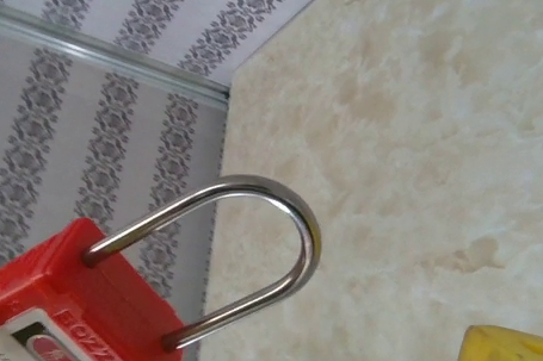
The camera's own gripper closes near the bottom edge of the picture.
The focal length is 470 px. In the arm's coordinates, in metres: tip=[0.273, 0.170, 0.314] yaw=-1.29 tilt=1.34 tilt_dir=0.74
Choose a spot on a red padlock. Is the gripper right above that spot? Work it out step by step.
Red padlock: at (90, 343)
Going straight down, the gripper lands: right of the image
Gap right in the image ≈ -0.013 m
Gap up in the image ≈ 0.002 m
Image right, in the arm's axes = (cos(yaw), sin(yaw)) = (cos(-1.29), sin(-1.29)) = (0.277, -0.961)
Image up, in the arm's axes = (-sin(yaw), cos(yaw)) = (0.961, 0.277)
Move = gap right × image right + gap up × image up = -0.013 × (0.277, -0.961) + 0.002 × (0.961, 0.277) = (-0.002, 0.013) m
Goal = tip + move = (0.273, 0.170) + (-0.002, 0.013) = (0.271, 0.183) m
Distance to move = √((-0.002)² + 0.013²) = 0.013 m
Lined up (within 0.02 m)? 0.013 < 0.02, so yes
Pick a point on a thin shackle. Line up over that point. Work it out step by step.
Thin shackle: at (241, 185)
Going straight down, the gripper lands: right of the image
Gap right in the image ≈ 0.017 m (measured parallel to the ground, though from here the point appears left of the landing spot)
Gap up in the image ≈ 0.029 m
Image right, in the arm's axes = (cos(yaw), sin(yaw)) = (cos(-1.29), sin(-1.29)) = (0.277, -0.961)
Image up, in the arm's axes = (-sin(yaw), cos(yaw)) = (0.961, 0.277)
Move = gap right × image right + gap up × image up = 0.017 × (0.277, -0.961) + 0.029 × (0.961, 0.277) = (0.033, -0.008) m
Goal = tip + move = (0.273, 0.170) + (0.033, -0.008) = (0.306, 0.162) m
Distance to move = √(0.033² + (-0.008)²) = 0.034 m
Lined up already (within 0.02 m)? 0.034 ≥ 0.02, so no
